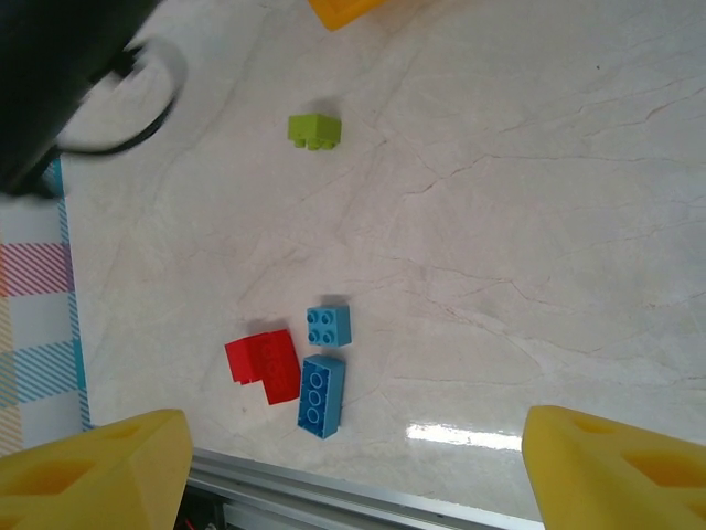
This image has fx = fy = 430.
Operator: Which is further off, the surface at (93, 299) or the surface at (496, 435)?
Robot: the surface at (93, 299)
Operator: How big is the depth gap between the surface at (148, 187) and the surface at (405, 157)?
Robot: 22.7 cm
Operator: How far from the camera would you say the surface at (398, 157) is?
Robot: 33.3 cm
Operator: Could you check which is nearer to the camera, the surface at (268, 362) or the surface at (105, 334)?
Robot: the surface at (268, 362)
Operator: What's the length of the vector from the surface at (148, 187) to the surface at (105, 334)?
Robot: 25.4 cm
